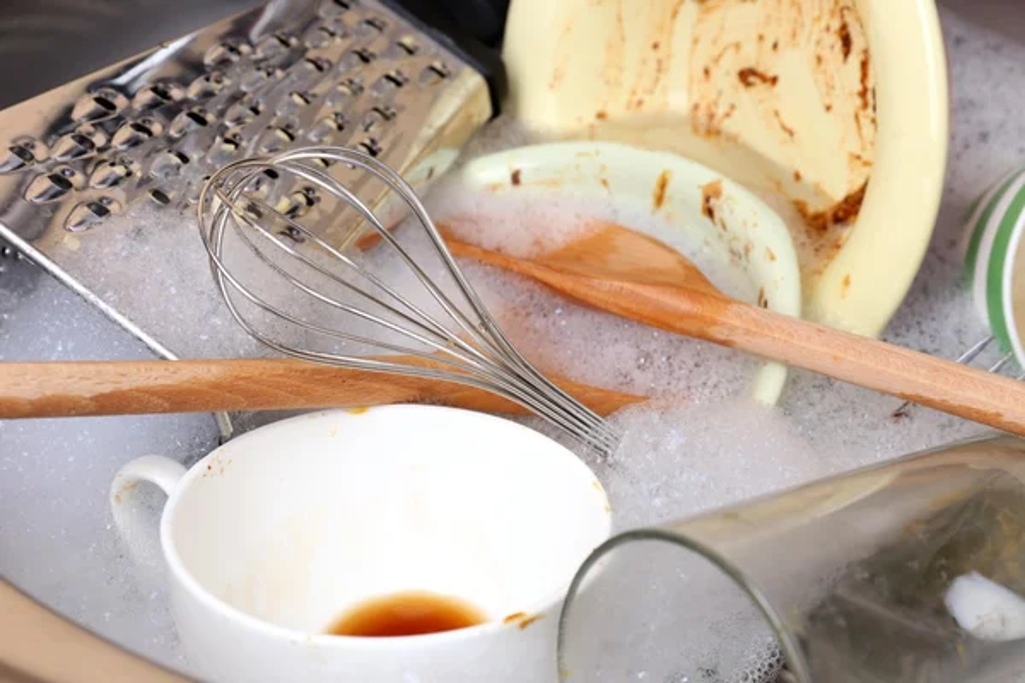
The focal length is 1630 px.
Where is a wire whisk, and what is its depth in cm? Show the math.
Position in the image: (356, 291)
Opposite edges: (205, 185), (615, 444)
Apparent size = √((615 - 205)² + (444 - 185)²) = 485 px
Actual size ≈ 11.9 cm
Distance = focal length · actual size / apparent size = 1630 · 11.9 / 485 = 40.0 cm
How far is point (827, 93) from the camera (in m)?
0.441
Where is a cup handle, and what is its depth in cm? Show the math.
Position in the image: (130, 516)
Opposite edges: (135, 562), (149, 456)
Apparent size = √((149 - 135)² + (562 - 456)²) = 107 px
Actual size ≈ 2.3 cm
Distance = focal length · actual size / apparent size = 1630 · 2.3 / 107 = 35.0 cm
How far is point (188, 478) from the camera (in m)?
0.339
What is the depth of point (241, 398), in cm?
35.0
